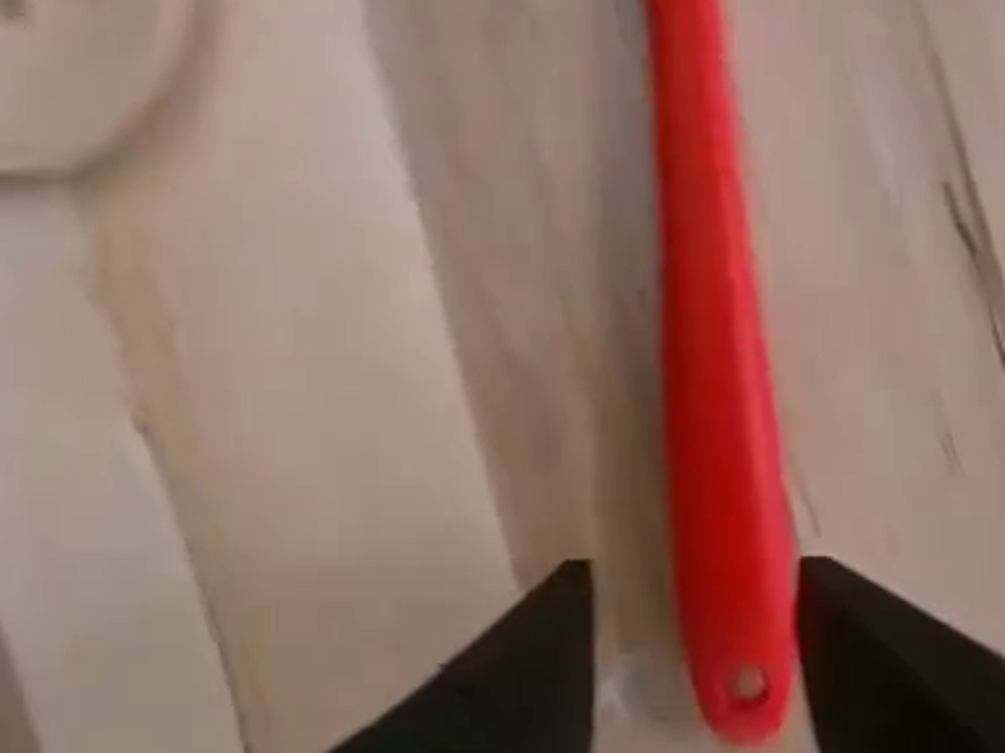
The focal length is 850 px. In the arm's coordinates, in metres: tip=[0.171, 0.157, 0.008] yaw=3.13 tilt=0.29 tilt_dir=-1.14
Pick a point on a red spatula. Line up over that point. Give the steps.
Red spatula: at (709, 366)
Where the gripper would land: (713, 561)
Offset right in the picture ≈ -0.001 m
Offset up in the picture ≈ 0.028 m
Picture right, in the arm's axes = (cos(yaw), sin(yaw)) = (cos(3.13), sin(3.13)) = (-1.000, 0.012)
Picture up, in the arm's axes = (-sin(yaw), cos(yaw)) = (-0.012, -1.000)
Move = offset right × picture right + offset up × picture up = -0.001 × (-1.000, 0.012) + 0.028 × (-0.012, -1.000) = (0.001, -0.028) m
New position = tip + move = (0.171, 0.157) + (0.001, -0.028) = (0.172, 0.129) m
Distance to move = √(0.001² + (-0.028)²) = 0.028 m
Lined up before moving (within 0.02 m)? 0.028 ≥ 0.02, so no
